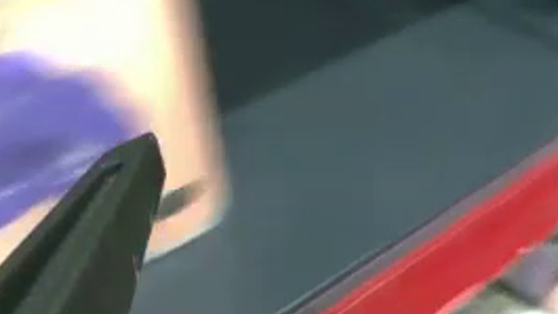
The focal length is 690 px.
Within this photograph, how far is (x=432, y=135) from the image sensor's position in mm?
367

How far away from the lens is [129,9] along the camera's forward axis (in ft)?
0.826

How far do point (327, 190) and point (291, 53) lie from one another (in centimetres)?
14.1

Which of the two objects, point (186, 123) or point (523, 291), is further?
point (523, 291)

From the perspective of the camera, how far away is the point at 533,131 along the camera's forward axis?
35.6 cm

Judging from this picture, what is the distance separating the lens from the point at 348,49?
451 mm

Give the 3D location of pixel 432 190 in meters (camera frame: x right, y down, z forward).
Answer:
(0.075, 0.017, 0.331)

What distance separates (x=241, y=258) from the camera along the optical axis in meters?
0.317

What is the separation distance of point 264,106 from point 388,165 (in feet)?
0.308

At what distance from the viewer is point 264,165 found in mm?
369

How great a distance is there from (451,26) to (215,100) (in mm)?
166

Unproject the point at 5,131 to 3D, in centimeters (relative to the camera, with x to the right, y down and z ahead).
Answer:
(-9.4, -0.8, 25.7)

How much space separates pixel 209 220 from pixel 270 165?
51mm

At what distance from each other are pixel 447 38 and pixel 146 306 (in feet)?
0.857

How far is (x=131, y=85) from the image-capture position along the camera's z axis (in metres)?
0.268

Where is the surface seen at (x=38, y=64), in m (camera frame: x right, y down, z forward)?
(-0.079, -0.030, 0.247)

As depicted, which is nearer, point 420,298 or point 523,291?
point 420,298

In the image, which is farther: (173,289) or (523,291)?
(523,291)

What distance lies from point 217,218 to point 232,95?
4.30 inches

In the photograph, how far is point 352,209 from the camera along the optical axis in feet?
1.084

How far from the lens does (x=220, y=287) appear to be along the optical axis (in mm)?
305
